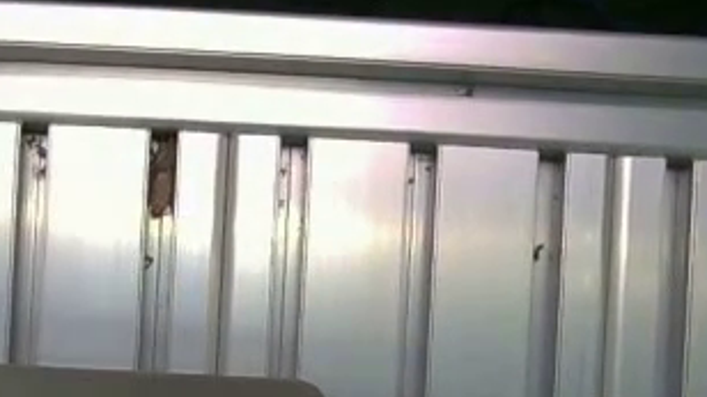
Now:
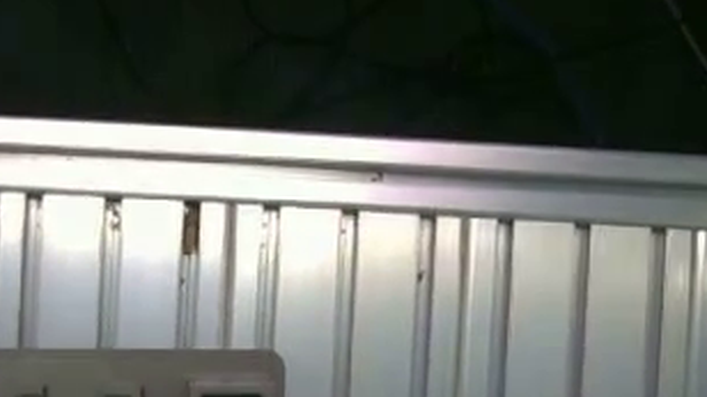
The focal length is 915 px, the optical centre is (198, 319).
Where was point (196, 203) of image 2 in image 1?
[170, 132]
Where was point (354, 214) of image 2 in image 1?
[430, 152]
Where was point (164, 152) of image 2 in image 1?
[117, 50]
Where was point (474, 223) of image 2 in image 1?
[626, 166]
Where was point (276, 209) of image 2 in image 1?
[302, 144]
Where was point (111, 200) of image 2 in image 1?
[31, 130]
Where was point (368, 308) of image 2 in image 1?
[454, 310]
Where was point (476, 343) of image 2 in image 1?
[631, 363]
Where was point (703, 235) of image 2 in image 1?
out of view
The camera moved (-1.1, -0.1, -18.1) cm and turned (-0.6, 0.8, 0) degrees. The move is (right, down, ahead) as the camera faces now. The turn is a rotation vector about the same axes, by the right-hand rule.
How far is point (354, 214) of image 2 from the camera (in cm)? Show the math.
Same point in image 1: (430, 152)
Lens distortion: small
With the camera's turn undone = (430, 152) rotated by (0.6, -0.8, 0) degrees = (417, 143)
Disparity in y = 143 - 214 = -71 px
Pixels from centre = 143 - 319 = -176 px
Depth = (focal length · move down - pixels from centre · move ahead) / disparity = (915 · (-0.1) - (-176) · (-18.1)) / (-71) = (-91.5 - 3185.6) / (-71) = -3277.1 / (-71) = 46.2 cm
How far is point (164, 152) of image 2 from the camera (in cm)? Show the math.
Same point in image 1: (117, 50)
Lens distortion: small
With the camera's turn undone = (117, 50) rotated by (0.6, -0.8, 0) degrees = (104, 39)
Disparity in y = 39 - 152 = -113 px
Pixels from centre = 39 - 319 = -280 px
Depth = (focal length · move down - pixels from centre · move ahead) / disparity = (915 · (-0.1) - (-280) · (-18.1)) / (-113) = (-91.5 - 5068) / (-113) = -5159.5 / (-113) = 45.7 cm
